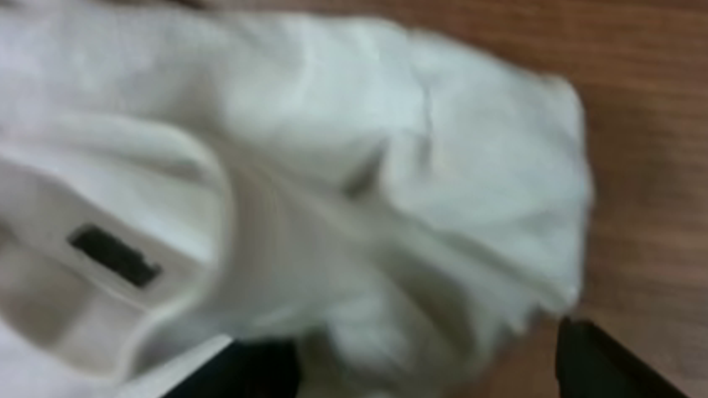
How far into the scene is the small dark label, counting from the camera (millimetres)? Just the number.
98

Checking alignment with the small dark label: does the arm go left or right?
left

Looking through the wrist camera, do I go up or down to face the small dark label head-on?
up

